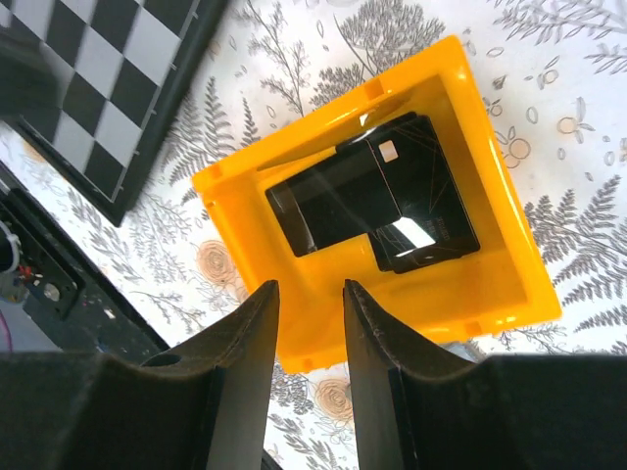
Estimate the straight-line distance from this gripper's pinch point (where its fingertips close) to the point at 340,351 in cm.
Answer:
6.6

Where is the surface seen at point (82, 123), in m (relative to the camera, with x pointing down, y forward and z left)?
(-0.090, 0.298, 0.181)

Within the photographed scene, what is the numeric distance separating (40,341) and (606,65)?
22.92 inches

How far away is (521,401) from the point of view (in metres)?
0.031

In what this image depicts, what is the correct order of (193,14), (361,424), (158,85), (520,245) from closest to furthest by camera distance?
1. (361,424)
2. (520,245)
3. (193,14)
4. (158,85)

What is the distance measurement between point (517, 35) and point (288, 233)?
0.579 feet

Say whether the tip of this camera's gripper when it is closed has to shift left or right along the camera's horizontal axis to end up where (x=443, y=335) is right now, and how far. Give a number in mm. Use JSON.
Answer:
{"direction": "right", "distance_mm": 60}

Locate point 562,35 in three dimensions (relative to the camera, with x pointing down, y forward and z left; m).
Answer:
(-0.101, 0.188, -0.123)

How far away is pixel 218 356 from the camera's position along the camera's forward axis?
7.7 cm

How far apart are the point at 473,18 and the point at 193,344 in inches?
8.34

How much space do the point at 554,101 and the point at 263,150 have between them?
15.3 cm

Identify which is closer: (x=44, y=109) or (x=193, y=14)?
(x=193, y=14)

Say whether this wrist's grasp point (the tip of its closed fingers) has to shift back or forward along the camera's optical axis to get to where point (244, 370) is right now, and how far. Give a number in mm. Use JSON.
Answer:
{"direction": "back", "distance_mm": 68}

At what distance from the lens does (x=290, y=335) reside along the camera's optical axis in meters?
0.235

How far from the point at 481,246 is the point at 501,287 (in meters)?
0.051

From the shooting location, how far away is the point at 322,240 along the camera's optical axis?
0.264 m

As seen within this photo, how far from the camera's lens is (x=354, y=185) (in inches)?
9.54

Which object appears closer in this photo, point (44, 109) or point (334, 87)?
point (334, 87)

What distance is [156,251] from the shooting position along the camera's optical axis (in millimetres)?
337

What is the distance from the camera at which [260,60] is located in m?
0.250

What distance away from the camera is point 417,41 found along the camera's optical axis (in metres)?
0.213

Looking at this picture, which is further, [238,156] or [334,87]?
[334,87]

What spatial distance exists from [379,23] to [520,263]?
154mm

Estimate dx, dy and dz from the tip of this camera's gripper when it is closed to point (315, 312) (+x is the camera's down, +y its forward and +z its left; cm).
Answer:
(3.1, 11.6, -0.3)

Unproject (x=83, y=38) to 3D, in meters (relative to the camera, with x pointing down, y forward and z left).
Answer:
(-0.144, 0.273, 0.166)

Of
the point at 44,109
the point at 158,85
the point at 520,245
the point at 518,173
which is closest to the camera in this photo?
the point at 520,245

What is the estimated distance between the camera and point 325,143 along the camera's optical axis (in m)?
0.211
